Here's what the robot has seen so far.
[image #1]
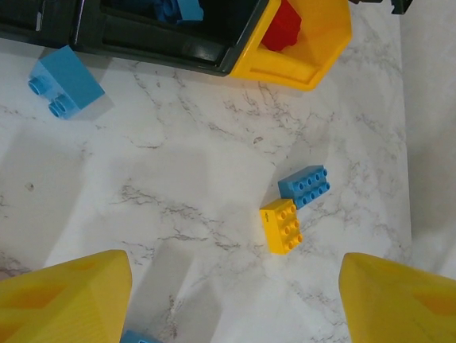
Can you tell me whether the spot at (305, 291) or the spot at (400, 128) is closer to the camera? The spot at (305, 291)
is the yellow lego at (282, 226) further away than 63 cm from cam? Nope
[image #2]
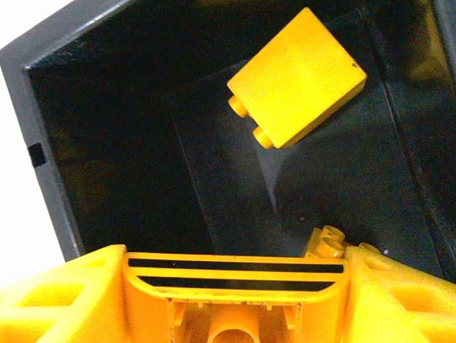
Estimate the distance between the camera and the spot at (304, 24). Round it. 10 cm
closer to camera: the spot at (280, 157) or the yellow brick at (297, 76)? The yellow brick at (297, 76)
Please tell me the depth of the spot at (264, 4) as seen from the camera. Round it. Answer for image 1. 22 cm
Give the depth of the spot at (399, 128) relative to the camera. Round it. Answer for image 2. 12 cm
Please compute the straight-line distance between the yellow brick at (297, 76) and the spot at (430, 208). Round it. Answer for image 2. 7 cm
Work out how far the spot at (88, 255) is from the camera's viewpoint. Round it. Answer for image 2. 9 cm
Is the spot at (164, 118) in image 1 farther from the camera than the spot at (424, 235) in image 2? Yep
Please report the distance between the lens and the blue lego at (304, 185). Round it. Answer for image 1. 33 cm
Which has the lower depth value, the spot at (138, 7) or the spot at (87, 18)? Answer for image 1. The spot at (87, 18)
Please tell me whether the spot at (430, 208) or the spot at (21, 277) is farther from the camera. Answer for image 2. The spot at (21, 277)
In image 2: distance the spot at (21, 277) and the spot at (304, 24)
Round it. 25 cm
